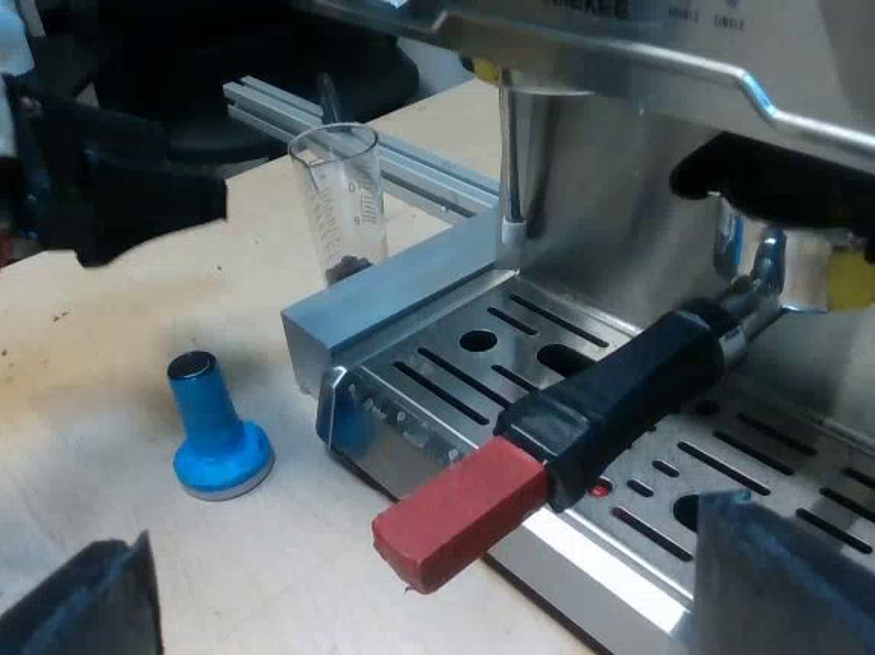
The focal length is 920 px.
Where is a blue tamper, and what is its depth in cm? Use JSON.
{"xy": [226, 455], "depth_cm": 47.0}
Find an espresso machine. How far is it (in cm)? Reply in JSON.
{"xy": [620, 322], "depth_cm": 45.8}
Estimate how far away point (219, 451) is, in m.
0.468
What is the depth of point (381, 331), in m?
0.491
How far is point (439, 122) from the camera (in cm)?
81.7
